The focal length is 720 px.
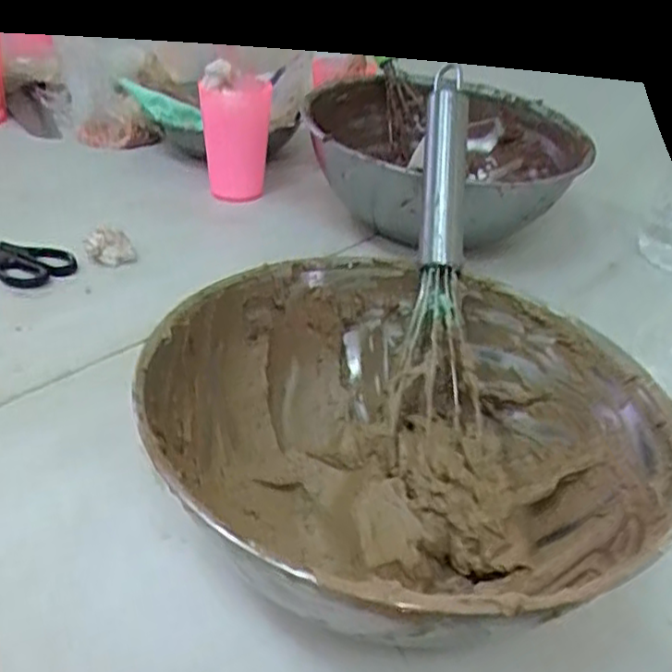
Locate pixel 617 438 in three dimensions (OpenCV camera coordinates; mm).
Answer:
(140, 51, 360)

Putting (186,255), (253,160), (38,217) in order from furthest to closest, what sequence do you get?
(38,217)
(253,160)
(186,255)

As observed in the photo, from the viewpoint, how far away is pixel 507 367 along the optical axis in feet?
1.390

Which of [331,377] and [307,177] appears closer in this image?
[331,377]

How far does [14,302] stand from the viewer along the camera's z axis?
1.742 feet

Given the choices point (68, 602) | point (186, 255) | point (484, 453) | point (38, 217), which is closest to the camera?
point (68, 602)

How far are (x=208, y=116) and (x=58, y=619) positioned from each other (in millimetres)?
480

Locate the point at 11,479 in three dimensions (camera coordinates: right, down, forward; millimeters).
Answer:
(-173, 76, 386)

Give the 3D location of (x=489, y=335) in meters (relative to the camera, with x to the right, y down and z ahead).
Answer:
(0.090, -0.001, 0.424)

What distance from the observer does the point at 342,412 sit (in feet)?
1.387

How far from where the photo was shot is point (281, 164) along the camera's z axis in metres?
0.751

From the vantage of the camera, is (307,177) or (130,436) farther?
(307,177)

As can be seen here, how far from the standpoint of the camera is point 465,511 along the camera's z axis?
35.5 cm

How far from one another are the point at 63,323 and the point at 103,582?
0.237m

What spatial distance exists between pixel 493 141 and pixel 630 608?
485 millimetres

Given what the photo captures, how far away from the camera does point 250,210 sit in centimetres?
70.0

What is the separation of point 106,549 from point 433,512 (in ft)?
0.522

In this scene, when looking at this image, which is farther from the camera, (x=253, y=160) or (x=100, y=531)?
(x=253, y=160)

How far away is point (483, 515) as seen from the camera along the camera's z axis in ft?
1.169

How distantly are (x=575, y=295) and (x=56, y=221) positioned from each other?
555 millimetres

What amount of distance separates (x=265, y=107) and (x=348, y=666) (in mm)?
529

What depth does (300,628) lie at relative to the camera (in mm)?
324

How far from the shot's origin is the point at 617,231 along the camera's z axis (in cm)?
68.5
